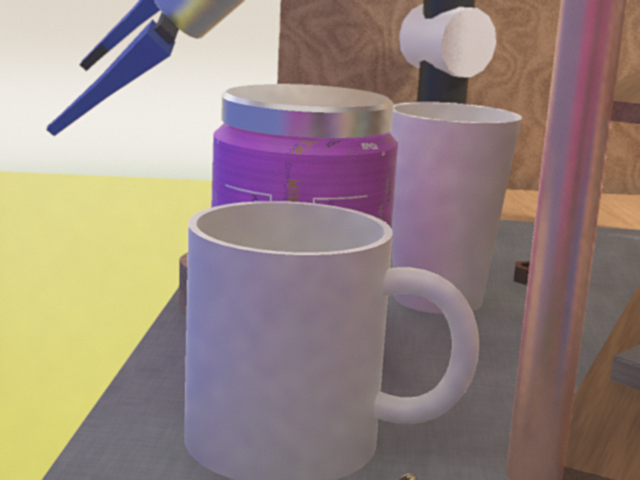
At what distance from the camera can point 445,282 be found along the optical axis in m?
0.36

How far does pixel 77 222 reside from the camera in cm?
404.7

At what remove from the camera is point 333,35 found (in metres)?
0.86

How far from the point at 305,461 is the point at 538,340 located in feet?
0.31

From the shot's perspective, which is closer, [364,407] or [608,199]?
[364,407]

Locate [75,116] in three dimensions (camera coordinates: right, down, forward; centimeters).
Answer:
(-15.3, -7.7, 62.0)

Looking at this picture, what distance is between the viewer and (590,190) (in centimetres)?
34.3

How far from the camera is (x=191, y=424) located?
38.1 cm

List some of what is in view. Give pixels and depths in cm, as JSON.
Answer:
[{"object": "cup", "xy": [450, 192], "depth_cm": 53.1}]

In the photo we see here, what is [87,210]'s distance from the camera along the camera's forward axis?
424.2 centimetres

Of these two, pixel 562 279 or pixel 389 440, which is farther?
pixel 389 440

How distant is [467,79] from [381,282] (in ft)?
1.58

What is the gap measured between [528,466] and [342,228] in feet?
0.39

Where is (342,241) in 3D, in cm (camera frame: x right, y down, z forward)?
(0.9, 0.1, 41.0)

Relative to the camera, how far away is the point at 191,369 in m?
0.38

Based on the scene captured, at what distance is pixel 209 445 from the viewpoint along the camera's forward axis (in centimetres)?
37.1

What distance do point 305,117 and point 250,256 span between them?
99 millimetres

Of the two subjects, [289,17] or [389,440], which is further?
[289,17]
